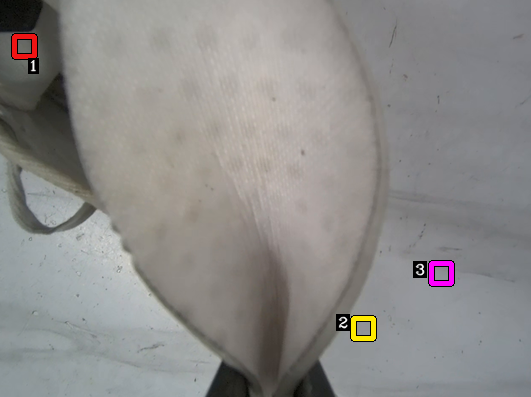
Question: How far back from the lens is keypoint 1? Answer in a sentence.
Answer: The estimated depth of keypoint 1 from the camera is 12.1 centimeters.

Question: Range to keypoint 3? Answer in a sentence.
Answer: Keypoint 3 lies at roughly 20.5 centimeters from the camera.

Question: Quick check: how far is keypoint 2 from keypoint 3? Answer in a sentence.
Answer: Between keypoint 2 and keypoint 3, the distance is 6.7 centimeters.

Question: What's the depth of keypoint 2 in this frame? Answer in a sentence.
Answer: The range from the camera to keypoint 2 is 20.7 centimeters.

